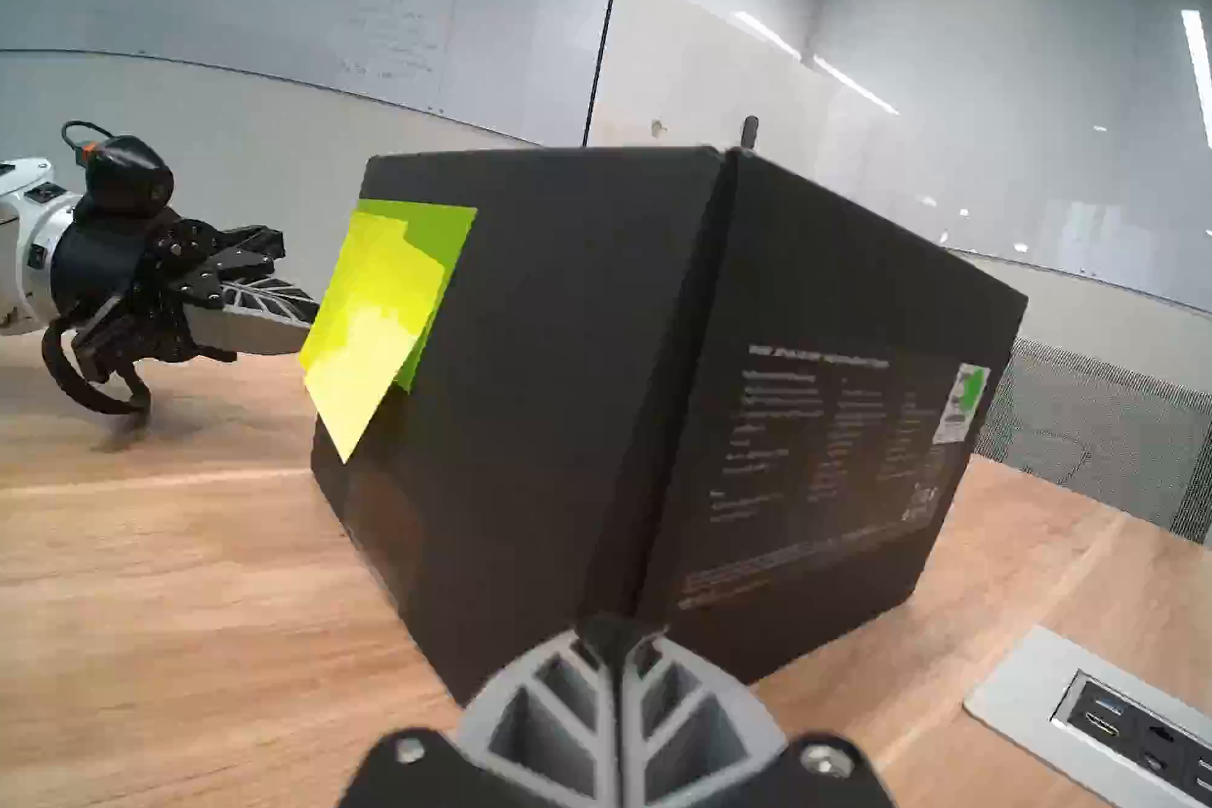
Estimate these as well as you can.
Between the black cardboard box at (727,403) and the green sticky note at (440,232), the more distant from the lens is the green sticky note.
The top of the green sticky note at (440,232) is 0.134 m above the table.
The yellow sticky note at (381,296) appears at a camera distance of 0.223 m.
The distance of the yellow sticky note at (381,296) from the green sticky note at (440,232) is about 0.044 m.
